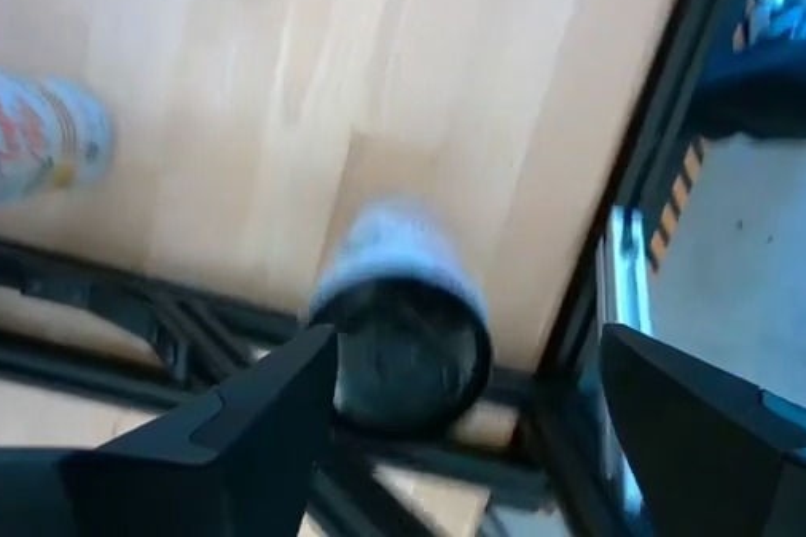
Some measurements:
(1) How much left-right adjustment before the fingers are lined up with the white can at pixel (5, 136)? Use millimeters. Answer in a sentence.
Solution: The lateral shift required before the jaws line up with the white can at pixel (5, 136) is 166 mm to the left.
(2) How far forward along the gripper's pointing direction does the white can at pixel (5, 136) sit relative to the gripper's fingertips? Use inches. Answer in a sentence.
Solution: The forward offset of the white can at pixel (5, 136) from the gripper's fingertips along the approach axis is 3.9 in.
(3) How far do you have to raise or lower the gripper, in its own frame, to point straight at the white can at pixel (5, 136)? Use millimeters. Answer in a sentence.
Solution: The gripper's vertical error to the white can at pixel (5, 136), expressed in its own frame, is 32 mm up.
